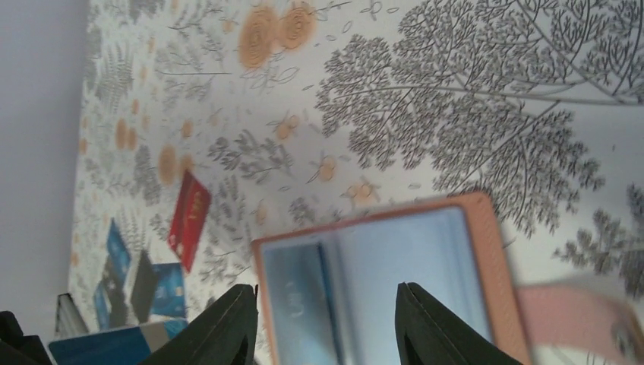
Pushing the red card @ <188, 217> from its right side in the image, would it travel toward the edge or the middle of the photo?
A. the edge
B. the middle
A

Starting at the middle of the photo, does the path to the red card @ <188, 217> head towards or away from the left border?
A. towards
B. away from
A

